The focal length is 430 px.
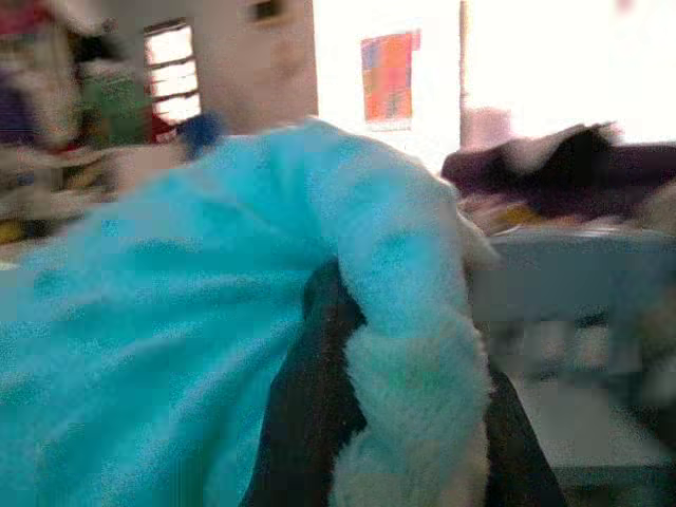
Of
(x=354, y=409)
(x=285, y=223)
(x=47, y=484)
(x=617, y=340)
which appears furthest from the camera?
(x=617, y=340)

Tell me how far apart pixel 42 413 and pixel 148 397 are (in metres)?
0.022

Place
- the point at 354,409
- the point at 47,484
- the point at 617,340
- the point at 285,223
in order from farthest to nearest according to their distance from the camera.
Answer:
the point at 617,340 > the point at 285,223 > the point at 47,484 > the point at 354,409

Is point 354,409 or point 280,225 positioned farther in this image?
point 280,225

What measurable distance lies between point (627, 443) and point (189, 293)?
3.230 feet

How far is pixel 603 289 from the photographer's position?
2.931ft

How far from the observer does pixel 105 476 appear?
8.0 cm

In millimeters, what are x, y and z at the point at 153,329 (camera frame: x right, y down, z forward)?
(-42, 18, 98)

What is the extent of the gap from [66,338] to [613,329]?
1091mm

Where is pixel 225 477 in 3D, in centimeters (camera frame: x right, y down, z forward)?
(-2.1, 4.3, 8.0)

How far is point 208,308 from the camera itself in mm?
102

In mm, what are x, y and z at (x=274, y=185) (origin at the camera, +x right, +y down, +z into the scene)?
(-16, -16, 109)

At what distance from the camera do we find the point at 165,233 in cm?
11.0

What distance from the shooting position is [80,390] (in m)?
0.089

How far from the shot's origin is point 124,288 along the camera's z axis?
104mm

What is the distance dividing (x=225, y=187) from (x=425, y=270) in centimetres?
7.0

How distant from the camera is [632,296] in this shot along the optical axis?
0.896 metres

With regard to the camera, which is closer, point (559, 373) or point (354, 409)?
point (354, 409)

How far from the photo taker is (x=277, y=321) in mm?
101

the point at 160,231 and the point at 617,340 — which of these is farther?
the point at 617,340

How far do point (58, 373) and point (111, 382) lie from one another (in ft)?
0.046

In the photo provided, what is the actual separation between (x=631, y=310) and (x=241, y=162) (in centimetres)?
103.0

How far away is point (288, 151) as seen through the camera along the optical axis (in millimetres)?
109
